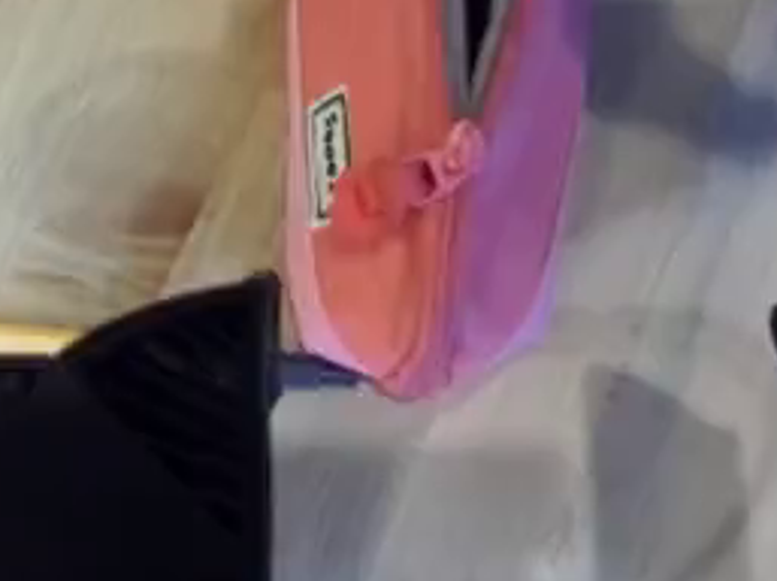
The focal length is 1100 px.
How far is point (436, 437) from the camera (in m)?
0.328
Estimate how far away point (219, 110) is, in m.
0.355
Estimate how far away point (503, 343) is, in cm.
30.8
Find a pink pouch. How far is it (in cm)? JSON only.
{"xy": [418, 59], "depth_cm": 26.1}
